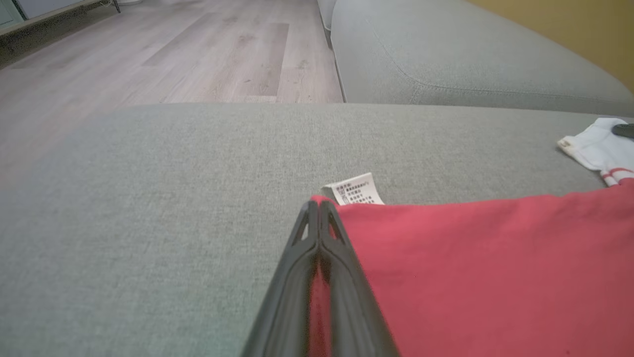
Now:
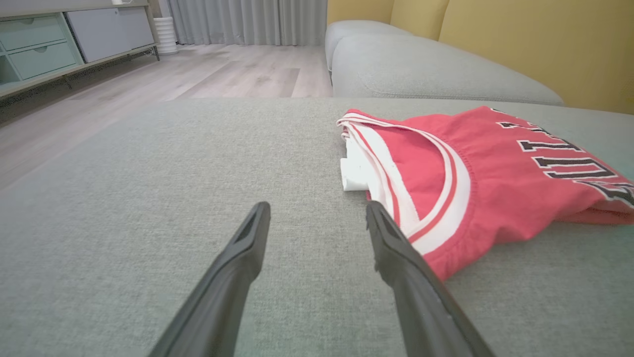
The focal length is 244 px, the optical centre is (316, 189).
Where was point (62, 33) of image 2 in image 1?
out of view
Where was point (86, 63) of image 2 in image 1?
[26, 20]
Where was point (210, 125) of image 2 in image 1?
[198, 212]
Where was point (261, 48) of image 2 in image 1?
out of view
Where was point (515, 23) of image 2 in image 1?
out of view
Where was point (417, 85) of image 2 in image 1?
[475, 75]
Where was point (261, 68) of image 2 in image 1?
[244, 23]
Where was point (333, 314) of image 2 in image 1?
out of view
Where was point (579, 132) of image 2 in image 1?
out of view
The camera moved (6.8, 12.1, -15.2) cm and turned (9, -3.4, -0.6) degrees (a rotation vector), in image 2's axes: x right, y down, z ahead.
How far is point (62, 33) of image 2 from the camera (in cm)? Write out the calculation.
Match in image 1: out of view, so can't triangulate
Depth ≈ 141.2 cm
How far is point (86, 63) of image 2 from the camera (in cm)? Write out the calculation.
Match in image 1: (26, 20)
Lens distortion: too large to triangulate
Depth ≈ 160.3 cm
